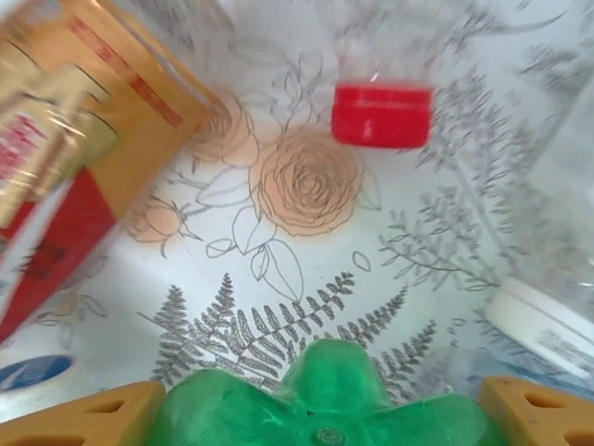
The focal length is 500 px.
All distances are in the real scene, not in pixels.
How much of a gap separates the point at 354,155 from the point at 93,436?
13.3 cm

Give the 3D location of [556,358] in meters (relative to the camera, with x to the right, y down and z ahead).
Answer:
(0.082, 0.043, 0.152)

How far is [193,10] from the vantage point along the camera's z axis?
0.560ft

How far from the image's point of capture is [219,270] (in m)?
0.18

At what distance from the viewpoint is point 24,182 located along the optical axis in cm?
11.8

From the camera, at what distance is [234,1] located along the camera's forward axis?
0.452 ft

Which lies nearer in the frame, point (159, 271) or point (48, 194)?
point (48, 194)

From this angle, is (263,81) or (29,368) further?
(263,81)

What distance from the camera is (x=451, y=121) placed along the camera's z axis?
0.598 ft

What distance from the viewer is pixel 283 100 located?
0.580 ft

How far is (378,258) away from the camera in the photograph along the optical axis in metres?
0.19

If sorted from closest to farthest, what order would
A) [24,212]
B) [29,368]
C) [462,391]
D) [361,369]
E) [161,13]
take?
[361,369], [24,212], [29,368], [161,13], [462,391]

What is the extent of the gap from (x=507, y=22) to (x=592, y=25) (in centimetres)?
3.4

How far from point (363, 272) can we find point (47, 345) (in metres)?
0.12

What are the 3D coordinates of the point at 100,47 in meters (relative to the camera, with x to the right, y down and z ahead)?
(-0.046, -0.041, 0.117)

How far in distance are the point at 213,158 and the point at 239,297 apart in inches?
2.04

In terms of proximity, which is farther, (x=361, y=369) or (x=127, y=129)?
(x=127, y=129)

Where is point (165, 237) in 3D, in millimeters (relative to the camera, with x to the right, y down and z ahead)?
(-47, 5, 180)

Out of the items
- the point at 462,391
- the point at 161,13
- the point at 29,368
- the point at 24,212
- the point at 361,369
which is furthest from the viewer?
the point at 462,391

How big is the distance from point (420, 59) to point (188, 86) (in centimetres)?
9.1

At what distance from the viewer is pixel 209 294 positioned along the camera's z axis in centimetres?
18.3

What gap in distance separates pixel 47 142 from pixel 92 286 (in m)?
0.08

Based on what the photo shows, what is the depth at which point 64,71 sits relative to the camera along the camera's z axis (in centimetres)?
11.6
